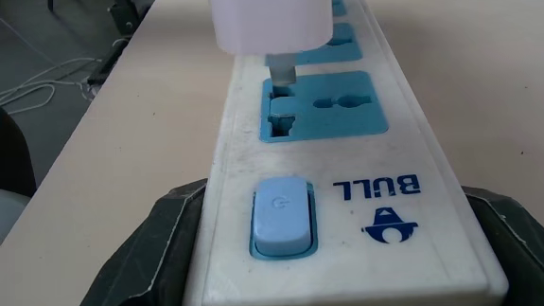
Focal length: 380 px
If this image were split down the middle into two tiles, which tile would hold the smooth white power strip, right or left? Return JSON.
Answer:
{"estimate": "right"}
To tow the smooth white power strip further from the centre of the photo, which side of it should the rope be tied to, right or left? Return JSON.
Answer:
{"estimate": "right"}
